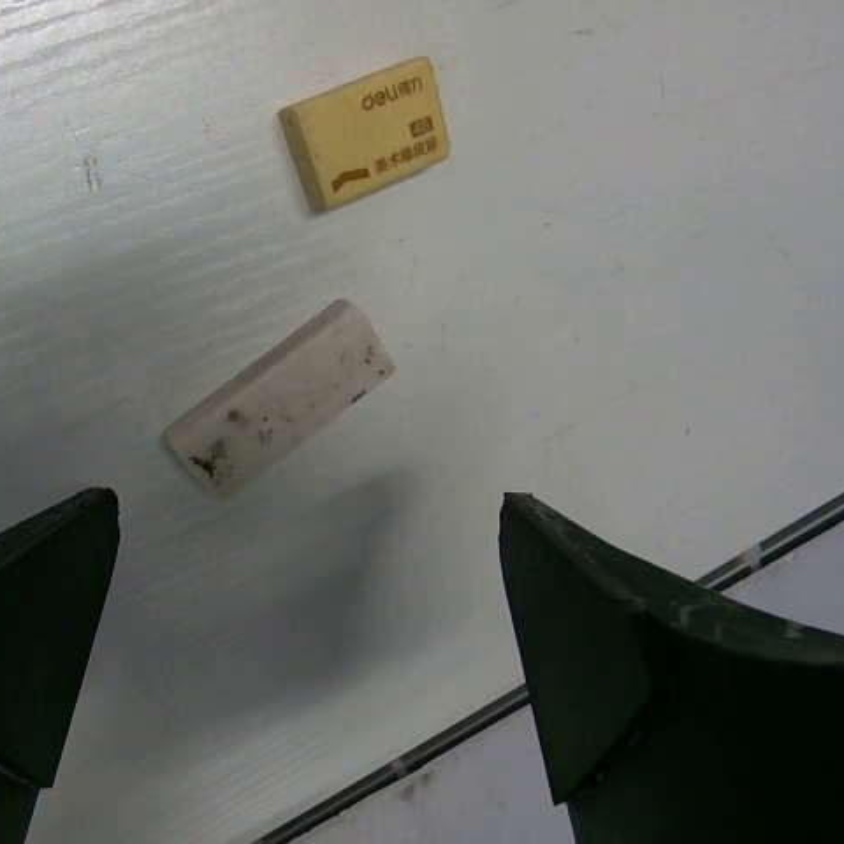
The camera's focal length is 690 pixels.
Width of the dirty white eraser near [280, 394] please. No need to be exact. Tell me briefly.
I'd estimate 0.02 meters.
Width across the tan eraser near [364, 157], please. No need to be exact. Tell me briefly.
Close to 0.02 meters.
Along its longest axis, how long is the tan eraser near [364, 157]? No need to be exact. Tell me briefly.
About 0.03 meters.
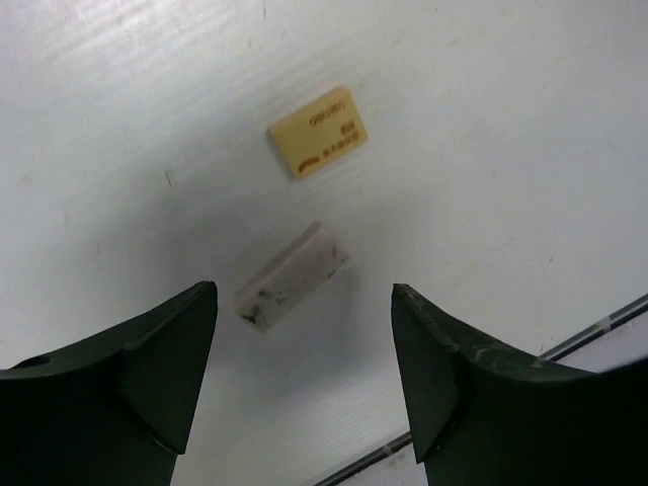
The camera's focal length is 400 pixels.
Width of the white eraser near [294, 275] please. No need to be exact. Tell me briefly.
I'd estimate 0.02 meters.
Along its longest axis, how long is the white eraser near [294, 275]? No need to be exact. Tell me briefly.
About 0.05 meters.
